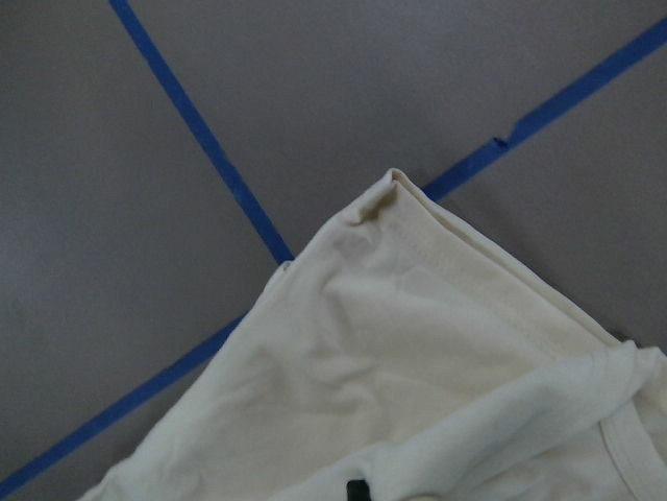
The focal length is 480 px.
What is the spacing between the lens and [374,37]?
25.2cm

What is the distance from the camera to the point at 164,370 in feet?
0.934

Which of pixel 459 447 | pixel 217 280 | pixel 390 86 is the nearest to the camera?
pixel 459 447

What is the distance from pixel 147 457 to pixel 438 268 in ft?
0.616

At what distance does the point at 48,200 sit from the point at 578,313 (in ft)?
1.023

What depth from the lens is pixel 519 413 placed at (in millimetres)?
204

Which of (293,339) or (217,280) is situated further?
(217,280)

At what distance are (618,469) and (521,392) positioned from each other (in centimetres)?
5.7

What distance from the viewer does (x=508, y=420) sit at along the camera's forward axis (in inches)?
8.00

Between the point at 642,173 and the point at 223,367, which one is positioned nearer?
the point at 642,173

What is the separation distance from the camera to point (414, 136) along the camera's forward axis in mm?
246

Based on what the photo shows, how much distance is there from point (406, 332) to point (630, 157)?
0.432ft

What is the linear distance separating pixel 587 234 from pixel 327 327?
0.132 m

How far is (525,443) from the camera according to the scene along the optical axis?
0.207m

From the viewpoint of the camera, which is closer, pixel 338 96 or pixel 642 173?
pixel 642 173

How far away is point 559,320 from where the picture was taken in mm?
222

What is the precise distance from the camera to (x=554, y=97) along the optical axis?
0.230 meters

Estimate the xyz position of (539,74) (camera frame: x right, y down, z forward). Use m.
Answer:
(0.098, -0.084, 0.232)

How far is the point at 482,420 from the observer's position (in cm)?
20.4

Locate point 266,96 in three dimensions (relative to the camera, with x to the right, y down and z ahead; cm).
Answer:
(-3.8, -8.5, 26.8)

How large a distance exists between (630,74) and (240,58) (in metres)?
0.198

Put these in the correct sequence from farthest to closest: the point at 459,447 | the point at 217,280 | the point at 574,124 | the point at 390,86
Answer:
the point at 217,280
the point at 390,86
the point at 574,124
the point at 459,447

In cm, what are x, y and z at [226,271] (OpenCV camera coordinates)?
(-6.2, 1.3, 27.4)
